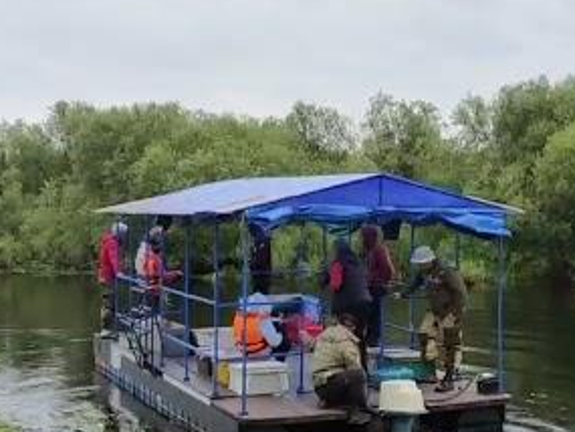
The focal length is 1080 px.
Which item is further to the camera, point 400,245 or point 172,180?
point 172,180

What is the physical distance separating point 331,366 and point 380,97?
48.8 metres

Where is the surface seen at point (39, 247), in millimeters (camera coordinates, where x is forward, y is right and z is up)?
(60711, -13750, -1742)

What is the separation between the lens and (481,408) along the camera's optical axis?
47.6 feet

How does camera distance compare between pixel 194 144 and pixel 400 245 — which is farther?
pixel 194 144

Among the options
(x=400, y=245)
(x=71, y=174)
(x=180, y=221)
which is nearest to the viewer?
(x=180, y=221)

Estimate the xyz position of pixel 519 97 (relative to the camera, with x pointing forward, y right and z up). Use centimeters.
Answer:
(5508, 1194, 608)

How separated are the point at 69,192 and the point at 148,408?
46.1m

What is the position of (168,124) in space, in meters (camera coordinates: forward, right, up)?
(62.77, -6.85, 5.29)

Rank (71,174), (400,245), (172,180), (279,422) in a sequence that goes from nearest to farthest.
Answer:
1. (279,422)
2. (400,245)
3. (172,180)
4. (71,174)

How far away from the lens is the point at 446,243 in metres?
48.4

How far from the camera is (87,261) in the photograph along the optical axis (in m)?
59.3

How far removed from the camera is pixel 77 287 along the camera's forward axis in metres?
47.9

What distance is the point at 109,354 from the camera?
20.4 meters

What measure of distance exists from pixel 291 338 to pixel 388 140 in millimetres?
44785

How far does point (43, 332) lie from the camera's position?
30.2m

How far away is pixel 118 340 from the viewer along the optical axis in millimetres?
20471

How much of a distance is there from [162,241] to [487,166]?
3731cm

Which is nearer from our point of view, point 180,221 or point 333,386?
point 333,386

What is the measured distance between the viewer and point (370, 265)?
1586cm

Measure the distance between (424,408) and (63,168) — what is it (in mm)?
60566

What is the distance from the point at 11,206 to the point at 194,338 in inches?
2037

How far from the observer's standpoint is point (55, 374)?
22.3 m
